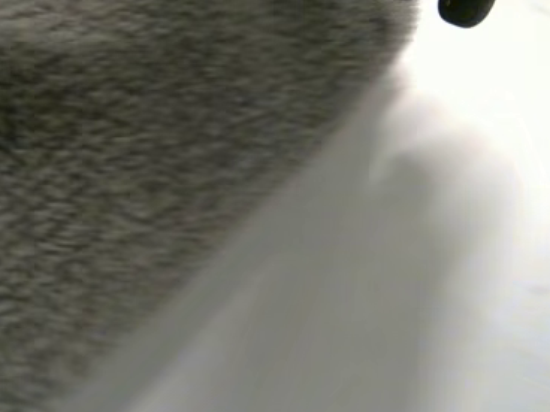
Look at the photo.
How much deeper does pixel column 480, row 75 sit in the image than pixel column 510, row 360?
0.124 metres
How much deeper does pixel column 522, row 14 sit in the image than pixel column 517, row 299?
0.166 metres
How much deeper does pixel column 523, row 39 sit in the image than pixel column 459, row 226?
0.121 metres
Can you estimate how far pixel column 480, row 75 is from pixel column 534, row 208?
0.108 metres
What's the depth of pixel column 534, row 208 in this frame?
0.324 metres
